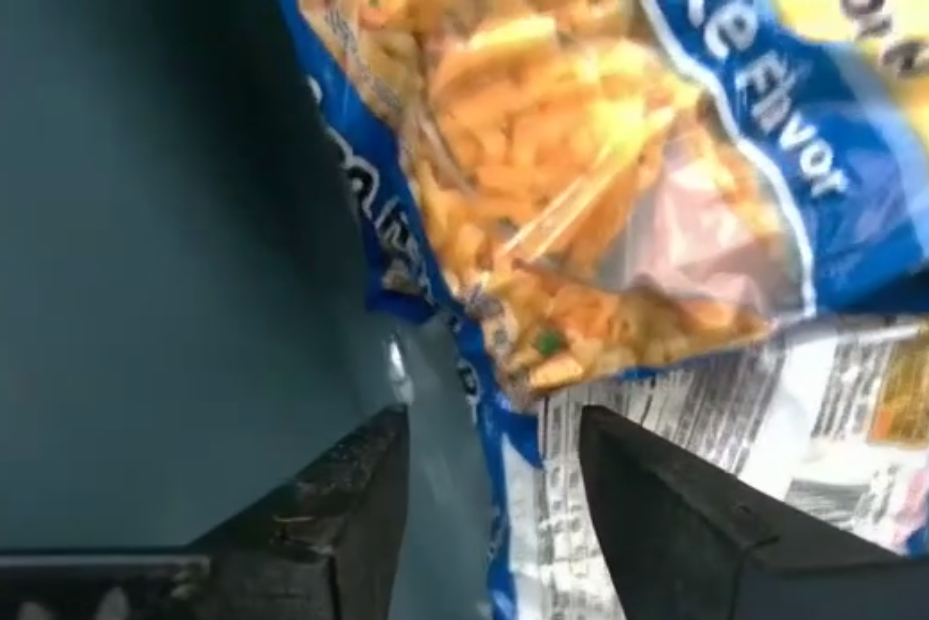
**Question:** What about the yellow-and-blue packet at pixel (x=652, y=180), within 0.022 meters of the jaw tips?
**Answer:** No.

